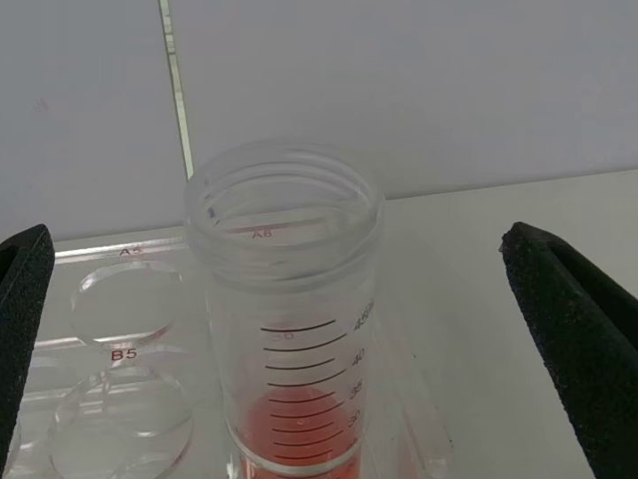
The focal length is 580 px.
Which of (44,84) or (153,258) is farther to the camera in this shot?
(153,258)

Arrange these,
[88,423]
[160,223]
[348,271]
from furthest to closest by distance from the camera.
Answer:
[160,223] → [348,271] → [88,423]

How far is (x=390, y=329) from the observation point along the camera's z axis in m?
0.246

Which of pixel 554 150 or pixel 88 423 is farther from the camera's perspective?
pixel 554 150

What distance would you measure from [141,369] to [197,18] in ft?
0.451

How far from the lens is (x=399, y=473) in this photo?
0.197 meters

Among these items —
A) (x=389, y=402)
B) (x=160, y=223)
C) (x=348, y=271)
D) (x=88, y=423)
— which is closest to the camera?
(x=88, y=423)

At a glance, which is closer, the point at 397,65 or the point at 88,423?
the point at 88,423

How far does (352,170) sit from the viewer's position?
0.288m

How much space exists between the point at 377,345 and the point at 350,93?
11.1 cm

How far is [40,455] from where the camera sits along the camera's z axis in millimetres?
177

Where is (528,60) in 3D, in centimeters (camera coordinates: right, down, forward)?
(9.2, -8.0, 27.3)

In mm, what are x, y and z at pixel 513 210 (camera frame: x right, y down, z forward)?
(97, -14, 307)

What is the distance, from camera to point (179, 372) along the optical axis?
0.200 meters

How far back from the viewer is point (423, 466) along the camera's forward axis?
19.9cm

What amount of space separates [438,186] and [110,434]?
20.3 centimetres

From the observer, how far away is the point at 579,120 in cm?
30.3

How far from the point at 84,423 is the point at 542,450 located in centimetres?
15.7

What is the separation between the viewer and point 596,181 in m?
0.324

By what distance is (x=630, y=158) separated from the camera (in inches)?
12.86

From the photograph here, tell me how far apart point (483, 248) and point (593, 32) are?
0.105m

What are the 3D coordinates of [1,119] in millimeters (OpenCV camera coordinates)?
(-135, -52, 230)
